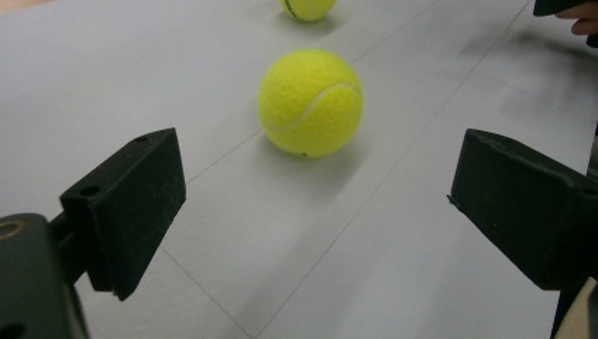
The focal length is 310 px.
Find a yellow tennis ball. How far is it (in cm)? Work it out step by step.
Position in the image: (310, 100)
Edges: (310, 50), (310, 156)
Size in pixels = 156 − 50 = 106 px
Physical size ≈ 6.1 cm
Depth = focal length × physical size / size in pixels = 310 × 6.1 / 106 = 17.8 cm
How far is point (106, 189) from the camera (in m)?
0.063
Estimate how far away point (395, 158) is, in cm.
21.7
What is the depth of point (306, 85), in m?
0.165
